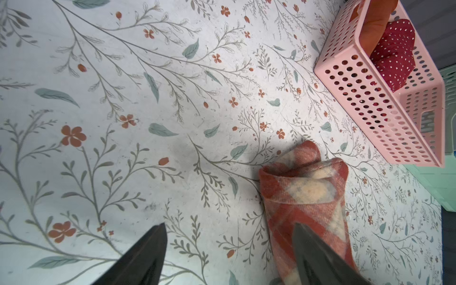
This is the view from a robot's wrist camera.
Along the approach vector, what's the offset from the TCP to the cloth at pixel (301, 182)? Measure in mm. About 86 mm, forward only.
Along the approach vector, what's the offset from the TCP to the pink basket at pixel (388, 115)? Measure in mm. About 229 mm, forward only.
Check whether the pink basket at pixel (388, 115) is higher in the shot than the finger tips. Yes.
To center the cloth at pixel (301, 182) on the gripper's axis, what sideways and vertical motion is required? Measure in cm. The in-plane displacement from the gripper axis to the cloth at pixel (301, 182) amounts to 8.7 cm to the right and 3.7 cm down.
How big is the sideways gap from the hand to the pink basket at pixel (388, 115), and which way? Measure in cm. Maybe 30.6 cm to the right.
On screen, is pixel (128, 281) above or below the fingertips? In the picture, pixel (128, 281) is below the fingertips.
